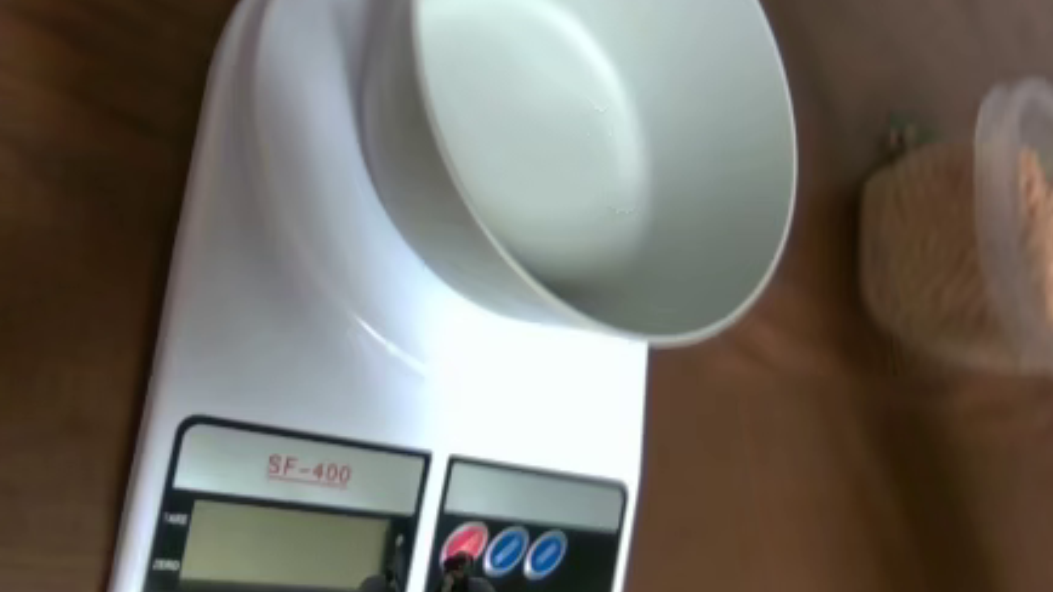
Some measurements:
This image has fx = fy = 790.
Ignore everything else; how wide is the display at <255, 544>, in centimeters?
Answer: Approximately 1.8 centimeters.
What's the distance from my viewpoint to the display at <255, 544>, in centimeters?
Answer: Approximately 18.8 centimeters.
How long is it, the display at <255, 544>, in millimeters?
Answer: Approximately 50 millimeters.
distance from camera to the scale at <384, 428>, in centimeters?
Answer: Approximately 20.6 centimeters.
